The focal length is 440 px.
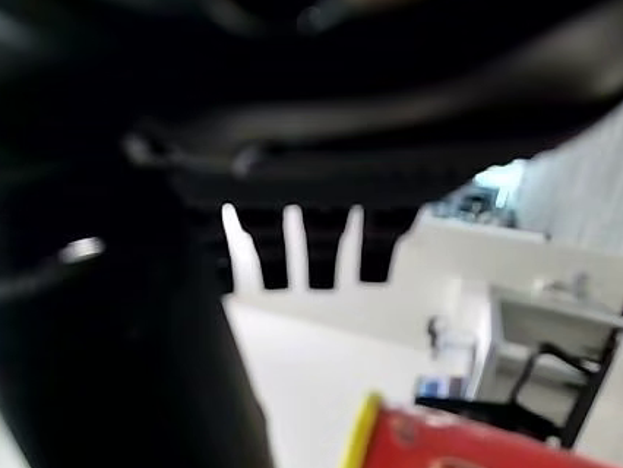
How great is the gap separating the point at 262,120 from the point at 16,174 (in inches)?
1.07

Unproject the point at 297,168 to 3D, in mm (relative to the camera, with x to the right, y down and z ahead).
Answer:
(-2, -9, 65)

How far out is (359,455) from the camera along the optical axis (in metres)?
0.17

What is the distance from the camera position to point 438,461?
0.520 ft

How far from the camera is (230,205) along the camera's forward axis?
7.0 centimetres

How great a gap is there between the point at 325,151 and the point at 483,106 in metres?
0.02

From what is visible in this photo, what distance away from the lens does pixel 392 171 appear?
0.07 meters

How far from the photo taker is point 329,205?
0.252 ft

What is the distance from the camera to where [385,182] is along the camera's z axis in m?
0.07

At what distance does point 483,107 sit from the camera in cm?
5.8

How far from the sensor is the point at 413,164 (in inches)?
2.55

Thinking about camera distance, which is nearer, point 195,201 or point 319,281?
point 195,201

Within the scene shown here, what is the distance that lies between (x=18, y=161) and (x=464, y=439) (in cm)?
17.3

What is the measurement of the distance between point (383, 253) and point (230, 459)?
11.8 cm

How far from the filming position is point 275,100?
0.177 ft

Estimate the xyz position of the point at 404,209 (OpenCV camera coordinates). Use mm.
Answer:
(28, -7, 137)

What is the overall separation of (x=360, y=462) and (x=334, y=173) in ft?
0.45

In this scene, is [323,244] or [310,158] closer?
[310,158]

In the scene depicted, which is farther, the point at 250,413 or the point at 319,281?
the point at 319,281

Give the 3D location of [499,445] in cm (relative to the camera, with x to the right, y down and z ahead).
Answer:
(7.4, 8.3, 16.6)

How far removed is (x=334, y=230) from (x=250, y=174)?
3.67 inches
